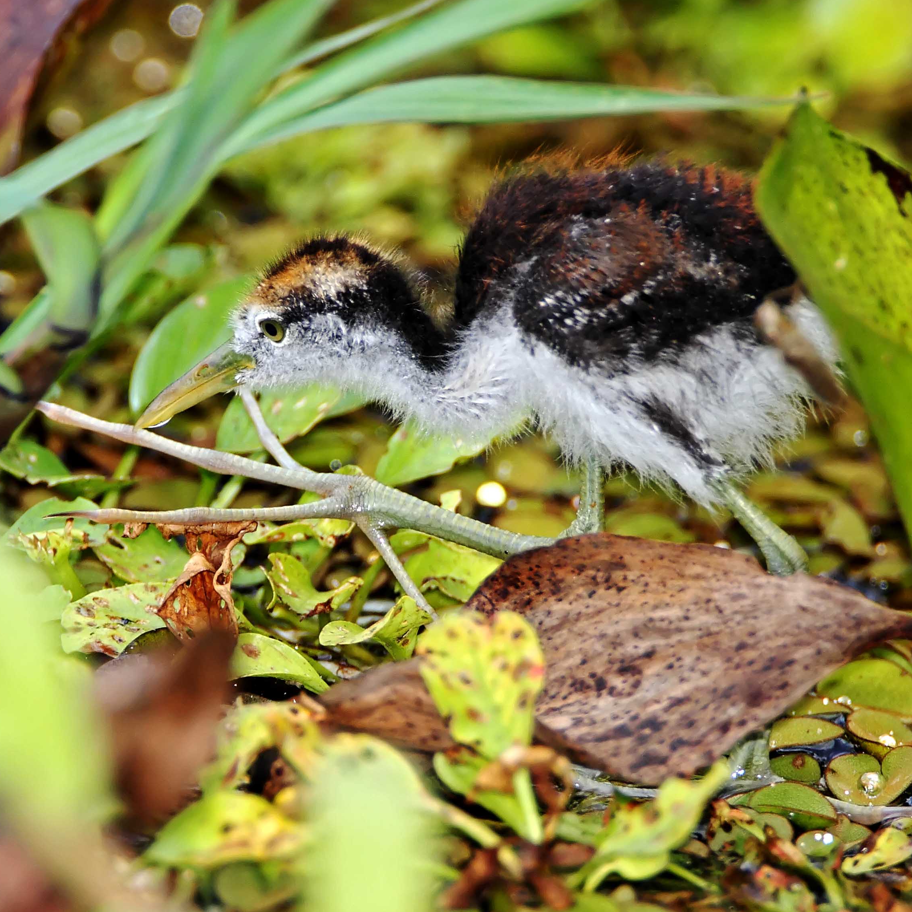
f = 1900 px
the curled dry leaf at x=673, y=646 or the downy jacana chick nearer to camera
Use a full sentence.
Between the downy jacana chick and the curled dry leaf at x=673, y=646, the nearer to the camera turns out to be the curled dry leaf.
